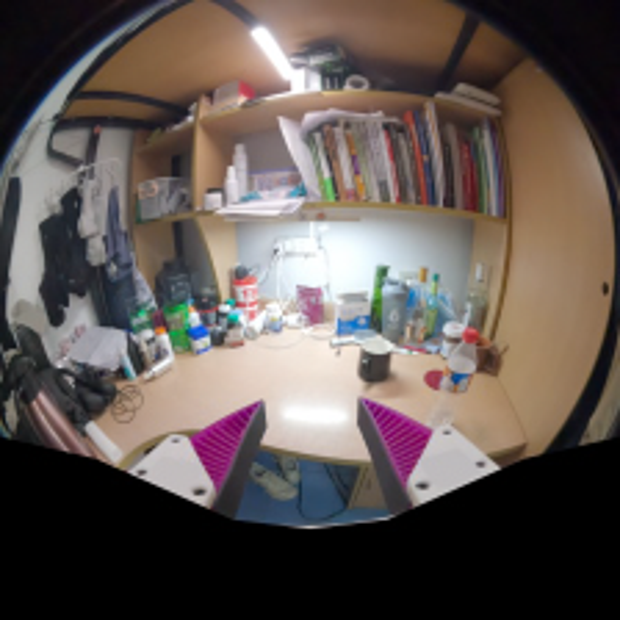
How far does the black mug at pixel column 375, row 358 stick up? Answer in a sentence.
It stands 9 cm high.
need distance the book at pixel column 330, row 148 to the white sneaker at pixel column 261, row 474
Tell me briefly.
Around 141 cm.
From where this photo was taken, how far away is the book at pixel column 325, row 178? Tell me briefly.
64 cm.
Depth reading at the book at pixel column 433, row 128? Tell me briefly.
Close to 46 cm.
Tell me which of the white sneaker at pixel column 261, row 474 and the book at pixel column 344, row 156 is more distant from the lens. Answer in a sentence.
The white sneaker is the farther one.
